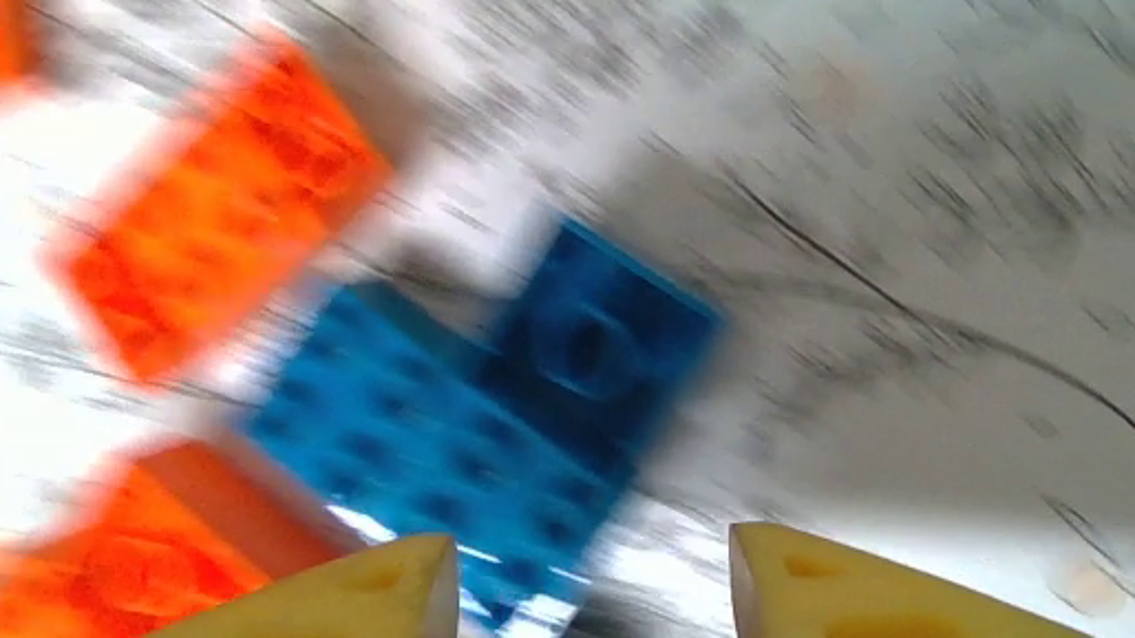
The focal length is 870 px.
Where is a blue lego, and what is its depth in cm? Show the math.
Position in the image: (504, 444)
Opposite edges: (344, 288), (625, 487)
Size in the image = sqrt((625 - 344)^2 + (487 - 288)^2) = 344 px
Physical size: about 5.6 cm
Distance from the camera = focal length * physical size / size in the image = 870 * 5.6 / 344 = 14.2 cm
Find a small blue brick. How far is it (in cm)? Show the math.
Position in the image: (592, 356)
Opposite edges: (542, 431), (646, 269)
Size in the image = sqrt((646 - 542)^2 + (431 - 269)^2) = 193 px
Physical size: about 3.0 cm
Distance from the camera = focal length * physical size / size in the image = 870 * 3.0 / 193 = 13.5 cm
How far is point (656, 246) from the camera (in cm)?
15.1
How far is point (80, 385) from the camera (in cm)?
17.9
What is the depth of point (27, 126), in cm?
18.3
